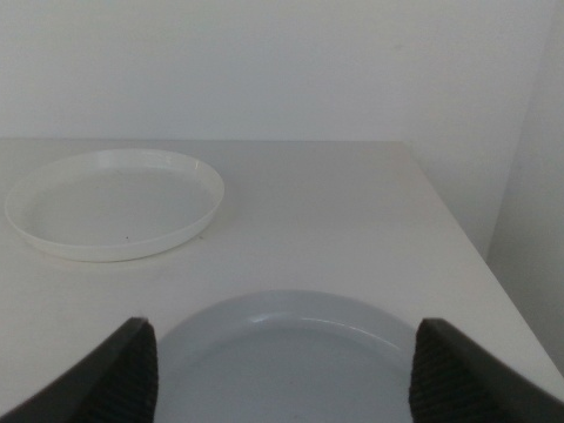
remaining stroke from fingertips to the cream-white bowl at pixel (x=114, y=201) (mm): 367
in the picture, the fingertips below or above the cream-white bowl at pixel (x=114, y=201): below
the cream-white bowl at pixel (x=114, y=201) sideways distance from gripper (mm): 144 left
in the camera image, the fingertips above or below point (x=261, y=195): below
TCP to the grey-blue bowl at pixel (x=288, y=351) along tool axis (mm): 184
